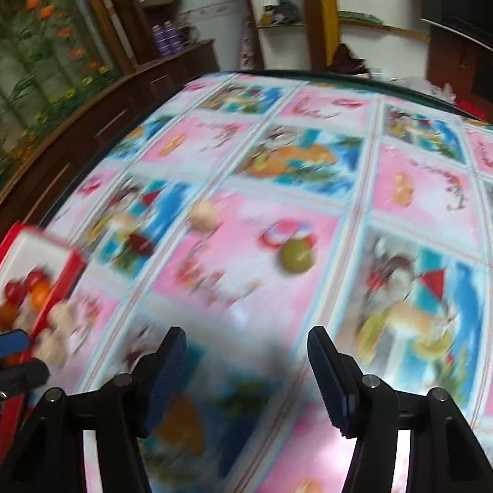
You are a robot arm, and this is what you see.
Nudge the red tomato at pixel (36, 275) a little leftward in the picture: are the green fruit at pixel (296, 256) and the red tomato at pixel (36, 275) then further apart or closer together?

Further apart.

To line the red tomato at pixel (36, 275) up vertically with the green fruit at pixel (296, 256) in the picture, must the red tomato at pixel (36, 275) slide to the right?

Yes.

